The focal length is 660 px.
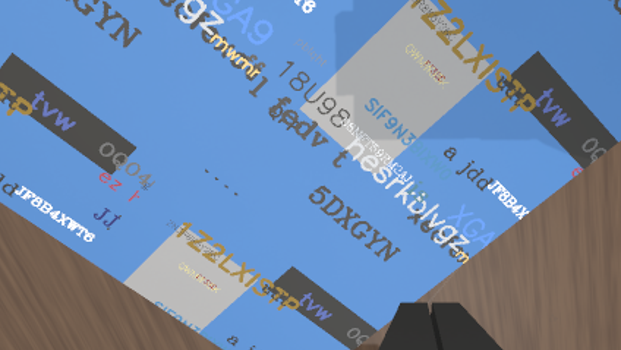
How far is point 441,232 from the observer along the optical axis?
16.9cm

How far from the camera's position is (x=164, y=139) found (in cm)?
16.1

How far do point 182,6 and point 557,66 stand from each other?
0.276 ft

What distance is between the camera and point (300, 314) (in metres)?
0.183

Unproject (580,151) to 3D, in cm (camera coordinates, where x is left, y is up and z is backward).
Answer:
(-6.6, 0.6, -15.7)

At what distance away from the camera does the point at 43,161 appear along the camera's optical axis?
6.49 inches

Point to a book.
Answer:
[324, 103]

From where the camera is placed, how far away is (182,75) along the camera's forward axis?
153mm

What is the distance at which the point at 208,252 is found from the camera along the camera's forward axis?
17.5 cm

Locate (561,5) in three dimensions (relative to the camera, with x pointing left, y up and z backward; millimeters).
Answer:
(-55, 37, -141)

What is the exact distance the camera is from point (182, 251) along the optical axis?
17.5cm

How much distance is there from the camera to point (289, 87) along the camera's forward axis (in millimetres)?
153
